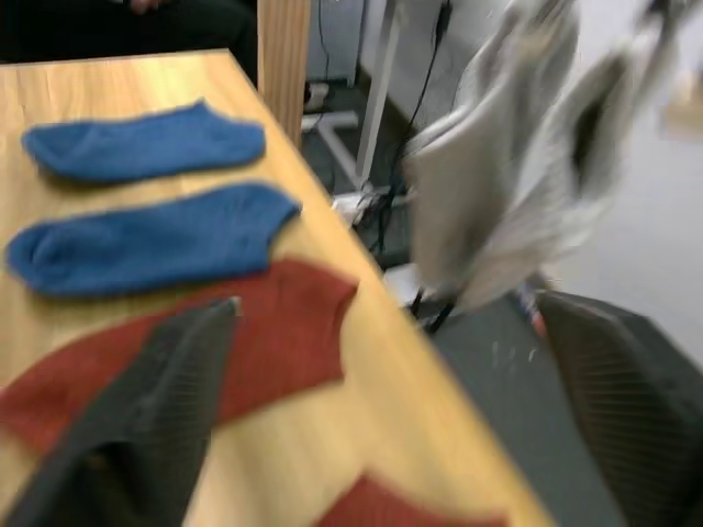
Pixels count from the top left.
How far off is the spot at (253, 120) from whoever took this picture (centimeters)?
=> Roughly 43.3 cm.
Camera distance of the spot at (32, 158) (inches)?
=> About 13.9 in from the camera.
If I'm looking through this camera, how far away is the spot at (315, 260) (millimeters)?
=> 332 mm, roughly.
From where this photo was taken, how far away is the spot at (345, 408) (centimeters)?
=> The spot at (345, 408) sits about 26.0 cm away.
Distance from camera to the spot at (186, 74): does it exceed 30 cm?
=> yes
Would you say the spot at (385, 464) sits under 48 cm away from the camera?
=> yes
